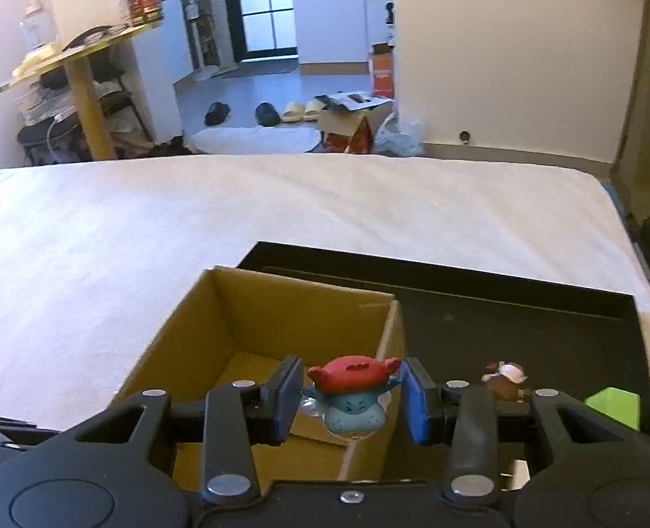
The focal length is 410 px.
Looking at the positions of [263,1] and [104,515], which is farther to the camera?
[263,1]

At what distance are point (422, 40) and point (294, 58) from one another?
1901 millimetres

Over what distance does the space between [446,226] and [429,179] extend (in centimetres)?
11.3

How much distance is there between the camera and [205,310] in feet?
1.045

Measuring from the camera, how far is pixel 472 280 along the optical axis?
0.382 meters

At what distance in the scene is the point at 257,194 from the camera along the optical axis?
59.2 cm

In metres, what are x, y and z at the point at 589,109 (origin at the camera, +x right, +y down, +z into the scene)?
(0.973, -0.584, 1.233)

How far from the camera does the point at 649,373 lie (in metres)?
0.259

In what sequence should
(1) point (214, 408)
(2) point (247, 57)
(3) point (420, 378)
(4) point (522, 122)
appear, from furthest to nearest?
(2) point (247, 57) → (4) point (522, 122) → (3) point (420, 378) → (1) point (214, 408)

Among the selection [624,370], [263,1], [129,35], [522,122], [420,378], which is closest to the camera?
[420,378]

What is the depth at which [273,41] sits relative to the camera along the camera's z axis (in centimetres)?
290.2

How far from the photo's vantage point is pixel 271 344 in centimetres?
34.2

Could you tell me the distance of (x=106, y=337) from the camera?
0.399 m

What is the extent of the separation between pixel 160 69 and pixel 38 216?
1.327 meters

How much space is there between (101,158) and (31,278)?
0.706 metres

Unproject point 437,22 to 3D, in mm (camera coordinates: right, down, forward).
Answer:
(374, -833, 1213)

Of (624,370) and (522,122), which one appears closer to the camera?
(624,370)

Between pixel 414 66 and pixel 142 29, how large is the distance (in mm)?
933

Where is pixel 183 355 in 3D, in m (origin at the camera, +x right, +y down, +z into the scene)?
(-0.107, 0.068, 0.295)

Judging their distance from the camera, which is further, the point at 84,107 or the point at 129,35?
the point at 84,107

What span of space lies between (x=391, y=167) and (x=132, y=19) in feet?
2.880

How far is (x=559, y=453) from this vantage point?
5.8 centimetres

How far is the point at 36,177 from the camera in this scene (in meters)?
0.796
